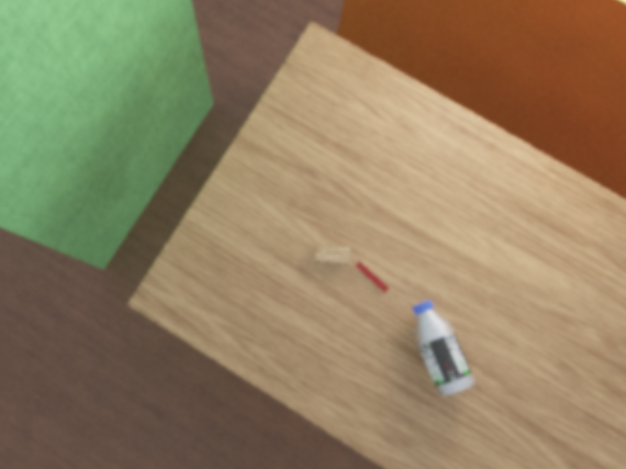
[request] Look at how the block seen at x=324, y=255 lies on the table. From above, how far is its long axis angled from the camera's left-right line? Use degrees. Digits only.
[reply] 5
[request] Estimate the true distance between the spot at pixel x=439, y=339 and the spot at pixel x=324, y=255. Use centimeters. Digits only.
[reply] 21
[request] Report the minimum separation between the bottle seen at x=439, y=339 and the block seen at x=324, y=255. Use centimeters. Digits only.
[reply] 11
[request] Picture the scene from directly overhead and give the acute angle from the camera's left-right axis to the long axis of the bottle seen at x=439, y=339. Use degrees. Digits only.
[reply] 68
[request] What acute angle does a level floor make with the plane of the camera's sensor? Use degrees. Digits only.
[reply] 10
